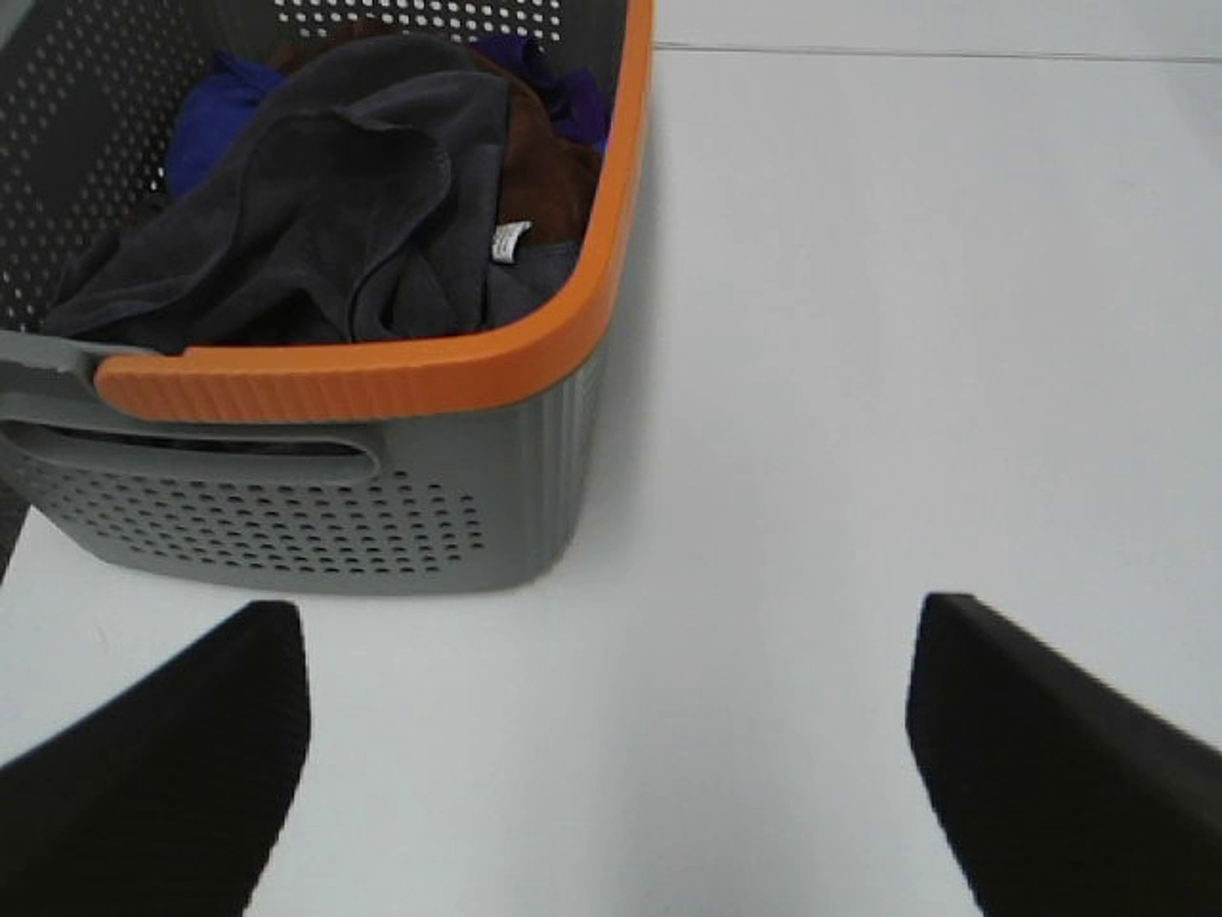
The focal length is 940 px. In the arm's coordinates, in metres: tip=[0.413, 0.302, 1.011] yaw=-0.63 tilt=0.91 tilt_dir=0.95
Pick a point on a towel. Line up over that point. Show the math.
Towel: pixel (304, 218)
Where the gripper would land: (594, 888)
Gap right in the picture ≈ -0.138 m
Gap up in the picture ≈ 0.268 m
Picture right, in the arm's axes = (cos(yaw), sin(yaw)) = (cos(-0.63), sin(-0.63)) = (0.808, -0.589)
Picture up, in the arm's axes = (-sin(yaw), cos(yaw)) = (0.589, 0.808)
Move = gap right × picture right + gap up × picture up = -0.138 × (0.808, -0.589) + 0.268 × (0.589, 0.808) = (0.046, 0.298) m
New position = tip + move = (0.413, 0.302) + (0.046, 0.298) = (0.459, 0.600) m
Length of the move = √(0.046² + 0.298²) = 0.302 m
Lined up before the move (within 0.02 m)? 0.302 ≥ 0.02, so no
